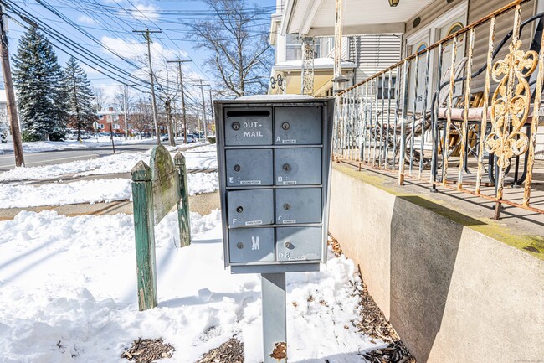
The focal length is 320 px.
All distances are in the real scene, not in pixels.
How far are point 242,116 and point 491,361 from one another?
1342mm

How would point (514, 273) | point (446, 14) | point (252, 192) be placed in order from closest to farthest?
point (514, 273), point (252, 192), point (446, 14)

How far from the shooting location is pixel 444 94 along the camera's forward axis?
3580mm

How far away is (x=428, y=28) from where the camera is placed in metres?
6.36

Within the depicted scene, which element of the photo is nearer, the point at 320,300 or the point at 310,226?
the point at 310,226

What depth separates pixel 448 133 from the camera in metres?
1.80

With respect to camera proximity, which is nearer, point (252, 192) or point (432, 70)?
point (252, 192)

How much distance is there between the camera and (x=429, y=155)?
183 inches

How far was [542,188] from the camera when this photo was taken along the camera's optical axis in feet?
7.68

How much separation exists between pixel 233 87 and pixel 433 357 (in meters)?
24.6

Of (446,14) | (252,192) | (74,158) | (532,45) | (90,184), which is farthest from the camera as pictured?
(74,158)

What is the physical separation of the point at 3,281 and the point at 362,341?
2945 millimetres

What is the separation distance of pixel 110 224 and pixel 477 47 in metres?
6.12

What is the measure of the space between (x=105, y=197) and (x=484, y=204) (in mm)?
5471

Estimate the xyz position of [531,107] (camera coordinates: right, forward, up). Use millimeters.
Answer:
(1600, 1955, 453)

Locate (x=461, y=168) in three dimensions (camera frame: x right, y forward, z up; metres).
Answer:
(1.04, 1.74, 0.07)

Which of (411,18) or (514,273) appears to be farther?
(411,18)

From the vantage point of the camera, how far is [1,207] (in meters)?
5.12

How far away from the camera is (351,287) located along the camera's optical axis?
254cm

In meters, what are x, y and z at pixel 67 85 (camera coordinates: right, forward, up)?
(-23.38, 36.28, 10.90)

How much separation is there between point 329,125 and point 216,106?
51 cm

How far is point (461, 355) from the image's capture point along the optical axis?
4.37ft

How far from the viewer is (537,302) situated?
100cm
